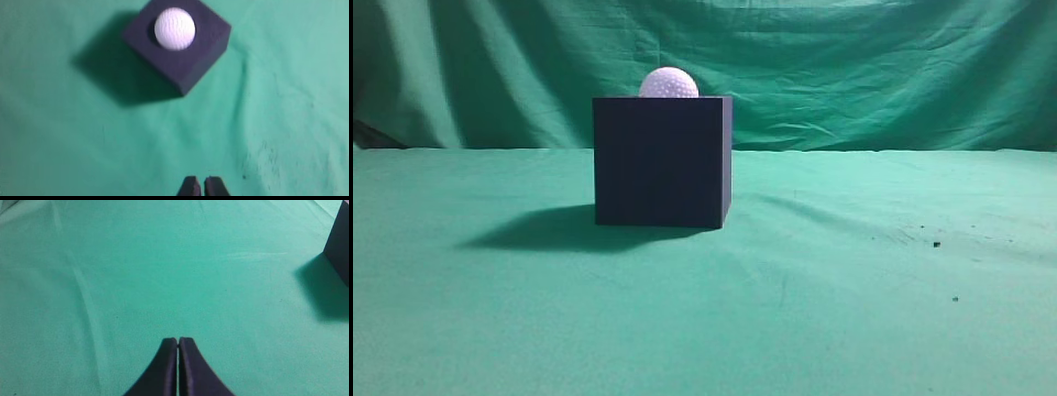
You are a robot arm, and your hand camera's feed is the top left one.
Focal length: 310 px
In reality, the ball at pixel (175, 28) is 3.9 cm wide.
